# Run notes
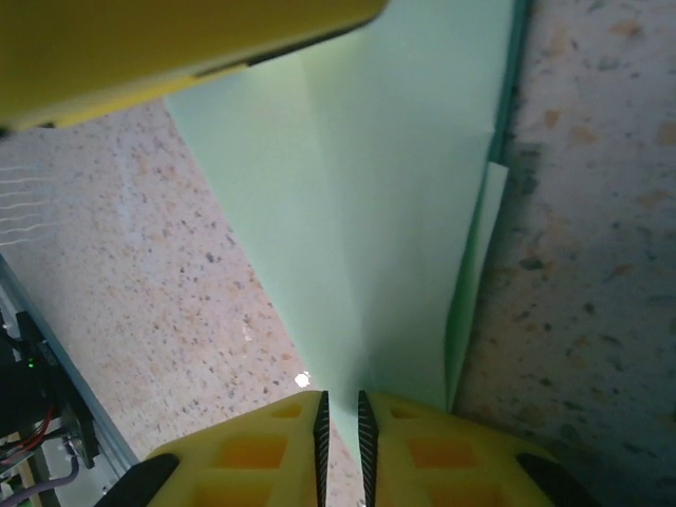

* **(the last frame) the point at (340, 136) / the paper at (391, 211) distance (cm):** 1.8
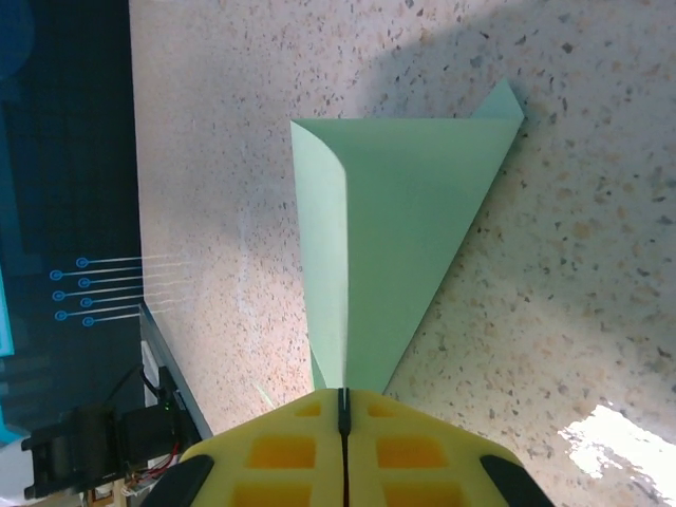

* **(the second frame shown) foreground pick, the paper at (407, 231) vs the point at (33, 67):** paper at (407, 231)
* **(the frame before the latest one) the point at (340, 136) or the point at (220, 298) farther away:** point at (220, 298)
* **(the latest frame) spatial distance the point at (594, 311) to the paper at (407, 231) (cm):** 5.1
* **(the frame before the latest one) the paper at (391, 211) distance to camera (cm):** 7.5
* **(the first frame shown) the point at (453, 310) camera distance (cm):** 7.2
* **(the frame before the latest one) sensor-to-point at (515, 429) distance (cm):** 7.1
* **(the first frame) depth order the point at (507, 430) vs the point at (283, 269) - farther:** point at (283, 269)
